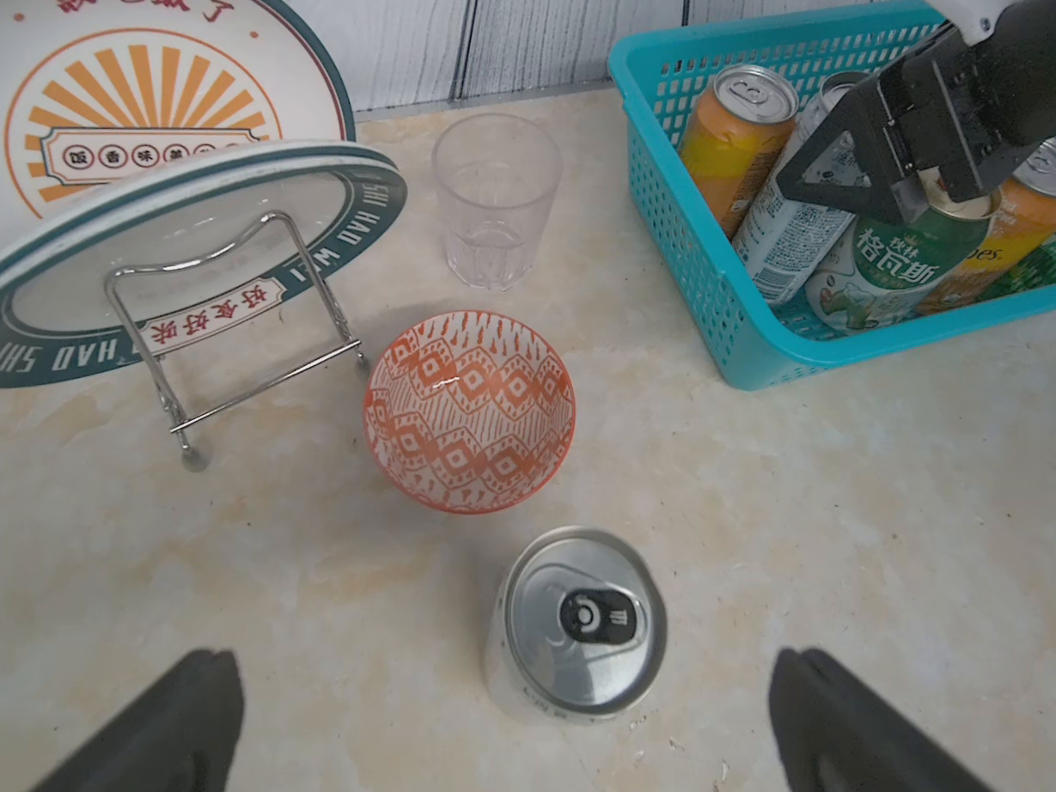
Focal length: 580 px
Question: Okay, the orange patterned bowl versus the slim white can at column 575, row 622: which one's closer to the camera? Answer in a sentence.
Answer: Measured from the camera, the closer of the orange patterned bowl and the slim white can at column 575, row 622 is the slim white can.

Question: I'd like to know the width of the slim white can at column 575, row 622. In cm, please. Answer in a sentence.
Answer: Side to side, the width of the slim white can at column 575, row 622 is about 5.5 cm.

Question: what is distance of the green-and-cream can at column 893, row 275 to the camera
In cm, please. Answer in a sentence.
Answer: From the viewpoint of this photo, the green-and-cream can at column 893, row 275 is 35.4 cm away.

